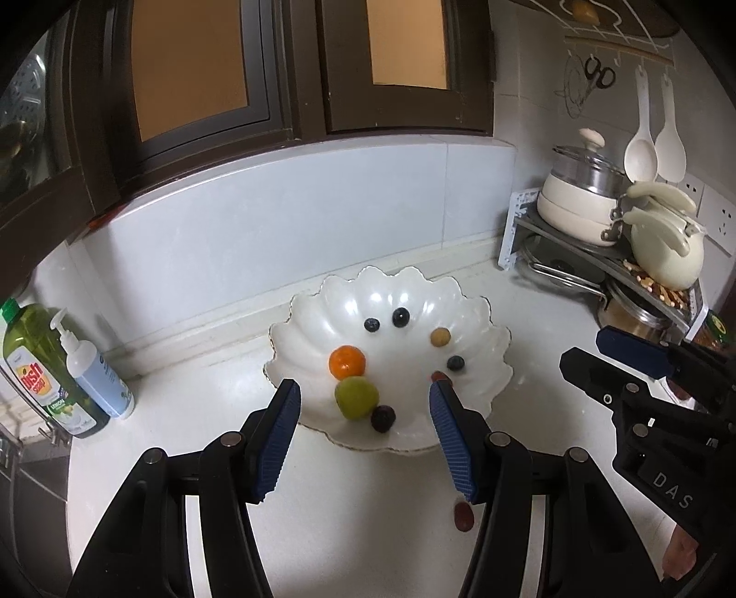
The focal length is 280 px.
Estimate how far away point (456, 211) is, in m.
0.472
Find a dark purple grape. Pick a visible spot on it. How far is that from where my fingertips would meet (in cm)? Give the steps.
Where the fingertips would meet: pixel (364, 385), depth ≈ 13.1 cm
Dark purple grape: pixel (382, 417), depth ≈ 27.7 cm
Ahead = object depth - fingertip depth = 27.7 - 13.1 = 14.6 cm
Right of the fingertips ≈ 1.9 cm
Down from the fingertips ≈ 7.4 cm
Total distance = √(ahead² + right² + down²) = √(14.6² + 1.9² + 7.4²) = 16.5 cm
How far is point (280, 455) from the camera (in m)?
0.084
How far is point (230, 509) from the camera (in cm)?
4.8
